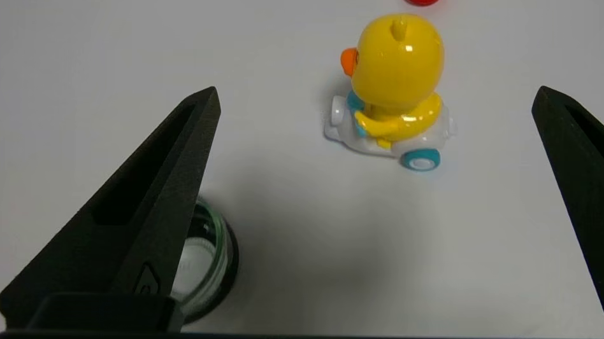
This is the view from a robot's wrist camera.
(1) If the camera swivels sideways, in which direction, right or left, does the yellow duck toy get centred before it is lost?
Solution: Right
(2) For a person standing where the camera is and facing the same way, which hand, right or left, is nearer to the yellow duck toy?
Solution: Right
